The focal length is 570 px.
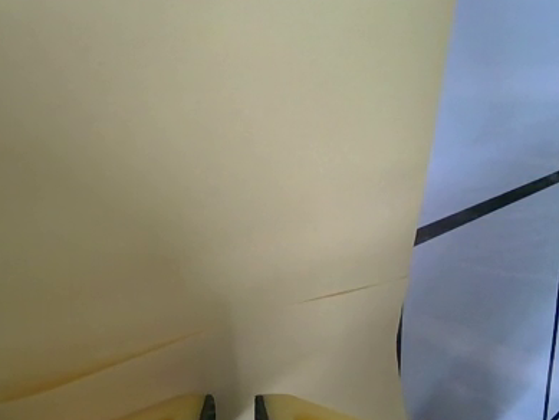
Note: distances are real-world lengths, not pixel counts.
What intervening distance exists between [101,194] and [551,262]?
0.551 ft

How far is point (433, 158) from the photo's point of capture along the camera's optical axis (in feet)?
0.43

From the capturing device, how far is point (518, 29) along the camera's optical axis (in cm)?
14.9

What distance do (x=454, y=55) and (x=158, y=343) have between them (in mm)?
91

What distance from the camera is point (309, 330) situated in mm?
108

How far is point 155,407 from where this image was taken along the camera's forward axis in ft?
0.27

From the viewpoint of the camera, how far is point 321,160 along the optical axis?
0.10 meters

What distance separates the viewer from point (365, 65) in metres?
0.11

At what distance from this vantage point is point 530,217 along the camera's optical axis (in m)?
0.18

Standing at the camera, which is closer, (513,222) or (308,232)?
(308,232)

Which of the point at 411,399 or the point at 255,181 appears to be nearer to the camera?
the point at 255,181

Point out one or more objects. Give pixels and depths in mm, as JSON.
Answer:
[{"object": "paper", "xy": [173, 122], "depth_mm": 79}]

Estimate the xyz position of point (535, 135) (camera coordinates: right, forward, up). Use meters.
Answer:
(0.072, 0.168, 0.021)

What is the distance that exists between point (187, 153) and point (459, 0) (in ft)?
0.26

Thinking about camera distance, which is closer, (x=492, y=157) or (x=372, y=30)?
(x=372, y=30)

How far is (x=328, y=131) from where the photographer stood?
103 mm

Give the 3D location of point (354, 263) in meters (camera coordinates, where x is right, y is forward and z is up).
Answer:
(0.015, 0.114, -0.011)
